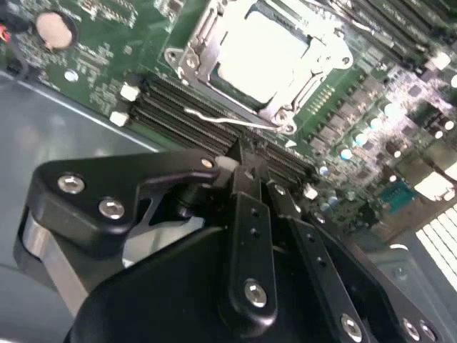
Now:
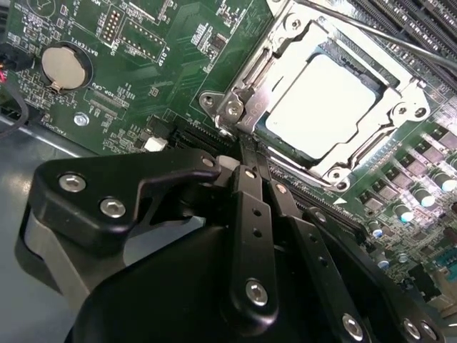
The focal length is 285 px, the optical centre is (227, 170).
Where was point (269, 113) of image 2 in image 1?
[220, 63]
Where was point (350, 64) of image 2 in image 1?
[280, 20]
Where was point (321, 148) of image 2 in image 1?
[266, 94]
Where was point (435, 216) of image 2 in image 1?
[373, 156]
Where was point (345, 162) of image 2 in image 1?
[290, 107]
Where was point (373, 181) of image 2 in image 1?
[316, 124]
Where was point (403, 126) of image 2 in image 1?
[332, 74]
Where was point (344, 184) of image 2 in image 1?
[291, 127]
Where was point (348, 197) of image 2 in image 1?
[296, 140]
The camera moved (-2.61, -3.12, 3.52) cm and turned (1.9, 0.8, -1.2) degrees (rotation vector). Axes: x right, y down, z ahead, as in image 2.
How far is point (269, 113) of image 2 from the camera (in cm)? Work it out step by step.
In image 1: (220, 63)
Lens distortion: small
Without the rotation = (220, 63) rotated by (-1.9, -0.8, 1.2) degrees = (218, 73)
Disparity in x = 218 - 269 = -51 px
Pixels from centre = 218 - 227 = -9 px
Depth = (focal length · move right - pixels from centre · move ahead) / disparity = (285 · (-2.61) - (-9) · 3.52) / (-51) = (-743.85 - (-31.68)) / (-51) = -712.17 / (-51) = 14.0 cm
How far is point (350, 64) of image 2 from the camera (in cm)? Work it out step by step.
In image 1: (280, 20)
Lens distortion: small
Without the rotation = (280, 20) rotated by (-1.9, -0.8, 1.2) degrees = (278, 33)
Disparity in x = 278 - 350 = -72 px
Pixels from centre = 278 - 227 = 51 px
Depth = (focal length · move right - pixels from centre · move ahead) / disparity = (285 · (-2.61) - 51 · 3.52) / (-72) = (-743.85 - 179.52) / (-72) = -923.37 / (-72) = 12.8 cm
